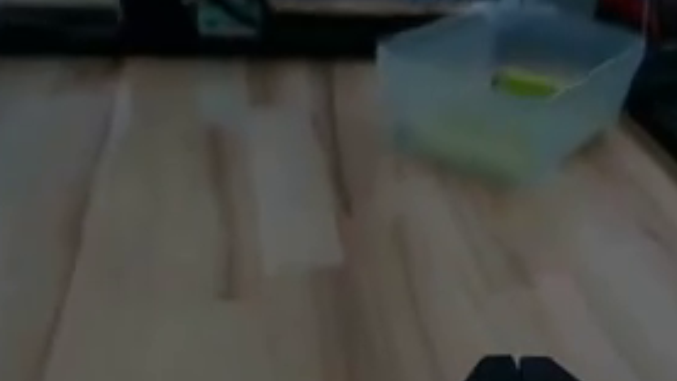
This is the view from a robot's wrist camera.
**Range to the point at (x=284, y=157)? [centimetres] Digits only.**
52.2

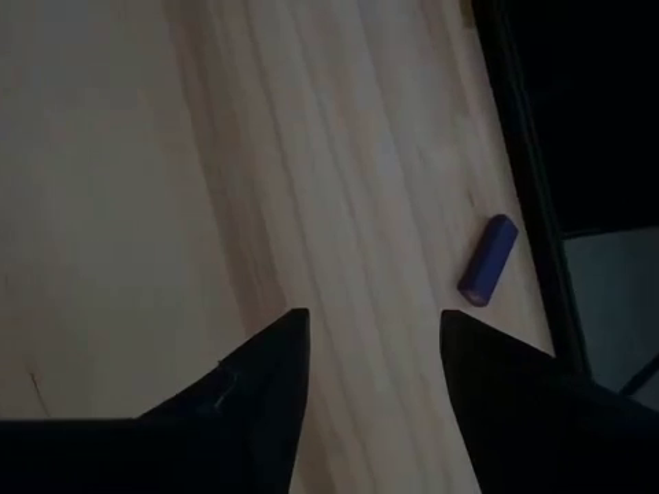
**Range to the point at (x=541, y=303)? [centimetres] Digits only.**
39.7

